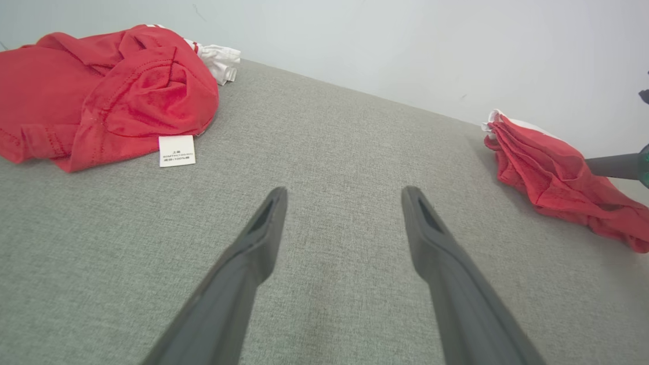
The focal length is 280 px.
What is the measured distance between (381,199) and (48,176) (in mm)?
258

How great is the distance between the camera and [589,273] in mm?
237

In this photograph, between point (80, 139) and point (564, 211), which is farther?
point (564, 211)

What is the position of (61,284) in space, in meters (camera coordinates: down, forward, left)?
(0.059, 0.161, 0.153)

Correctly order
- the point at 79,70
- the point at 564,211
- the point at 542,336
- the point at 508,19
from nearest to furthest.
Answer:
the point at 542,336 < the point at 79,70 < the point at 564,211 < the point at 508,19

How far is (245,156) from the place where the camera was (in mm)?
256

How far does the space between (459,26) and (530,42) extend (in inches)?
5.90

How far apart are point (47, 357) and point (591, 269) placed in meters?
0.41

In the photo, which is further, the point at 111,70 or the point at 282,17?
the point at 282,17

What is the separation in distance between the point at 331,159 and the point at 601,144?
2.508 feet

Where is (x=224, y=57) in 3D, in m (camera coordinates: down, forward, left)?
(-0.147, 0.336, 0.117)

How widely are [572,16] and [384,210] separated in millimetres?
602

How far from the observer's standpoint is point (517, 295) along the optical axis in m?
0.21

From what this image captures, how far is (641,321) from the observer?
21.1 centimetres

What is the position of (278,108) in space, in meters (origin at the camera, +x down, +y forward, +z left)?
(-0.086, 0.331, 0.053)

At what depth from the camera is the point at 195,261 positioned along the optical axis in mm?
183

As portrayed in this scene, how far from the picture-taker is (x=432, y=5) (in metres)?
0.52

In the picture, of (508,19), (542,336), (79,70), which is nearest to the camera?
(542,336)

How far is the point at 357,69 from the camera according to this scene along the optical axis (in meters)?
0.60

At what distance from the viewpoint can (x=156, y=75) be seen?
0.25 meters

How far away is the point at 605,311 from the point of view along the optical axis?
21.2 cm

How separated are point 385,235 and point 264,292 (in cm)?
10.2

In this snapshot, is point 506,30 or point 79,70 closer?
point 79,70
